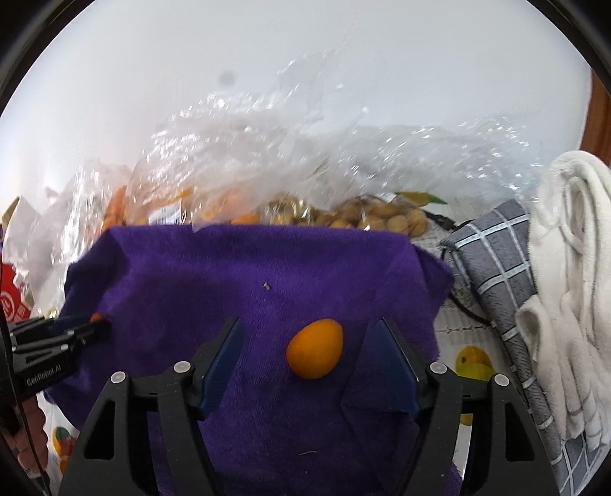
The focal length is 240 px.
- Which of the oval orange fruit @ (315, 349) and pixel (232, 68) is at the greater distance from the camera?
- Pixel (232, 68)
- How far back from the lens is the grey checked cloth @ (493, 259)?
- Roughly 0.151 m
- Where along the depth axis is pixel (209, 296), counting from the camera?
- Roughly 0.184 m
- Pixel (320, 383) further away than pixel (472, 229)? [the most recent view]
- No
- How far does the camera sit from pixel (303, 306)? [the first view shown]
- Roughly 0.176 m
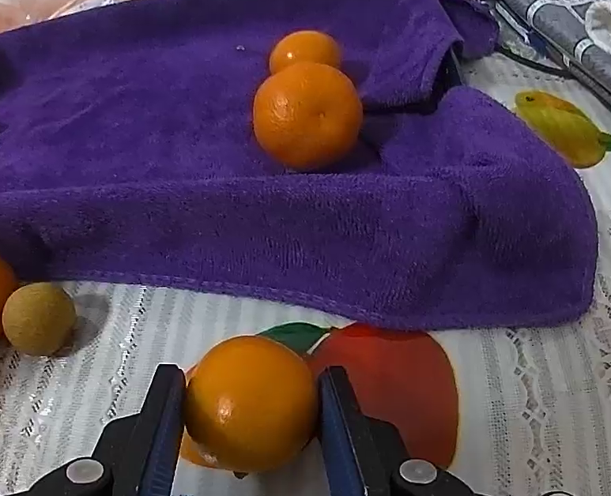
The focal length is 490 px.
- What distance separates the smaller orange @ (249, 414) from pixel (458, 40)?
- Roughly 0.185 m
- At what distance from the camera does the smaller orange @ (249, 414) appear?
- Roughly 0.099 m
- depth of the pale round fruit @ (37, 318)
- Roughly 0.138 m
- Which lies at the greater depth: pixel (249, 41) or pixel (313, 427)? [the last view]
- Pixel (249, 41)
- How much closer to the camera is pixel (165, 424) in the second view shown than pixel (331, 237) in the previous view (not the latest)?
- 0.092 m
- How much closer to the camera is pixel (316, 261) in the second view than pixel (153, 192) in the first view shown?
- 0.066 m
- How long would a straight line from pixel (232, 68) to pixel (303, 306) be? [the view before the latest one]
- Roughly 0.239 m
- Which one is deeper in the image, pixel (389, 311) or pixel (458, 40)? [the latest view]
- Pixel (458, 40)
